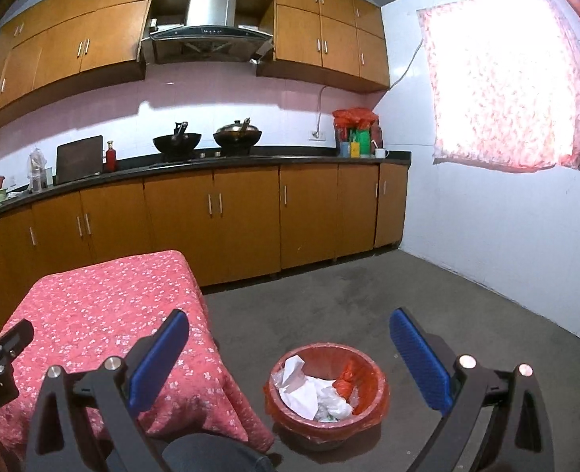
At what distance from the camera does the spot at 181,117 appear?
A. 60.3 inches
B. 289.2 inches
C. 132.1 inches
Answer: A
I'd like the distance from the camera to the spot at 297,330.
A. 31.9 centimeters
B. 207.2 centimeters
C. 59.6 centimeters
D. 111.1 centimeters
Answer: D
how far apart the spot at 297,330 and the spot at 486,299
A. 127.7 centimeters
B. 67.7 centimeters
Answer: A
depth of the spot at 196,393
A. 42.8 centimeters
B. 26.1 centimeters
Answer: B
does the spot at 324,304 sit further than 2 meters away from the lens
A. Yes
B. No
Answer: B
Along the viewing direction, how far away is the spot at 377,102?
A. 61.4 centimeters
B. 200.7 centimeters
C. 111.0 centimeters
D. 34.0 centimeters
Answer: B
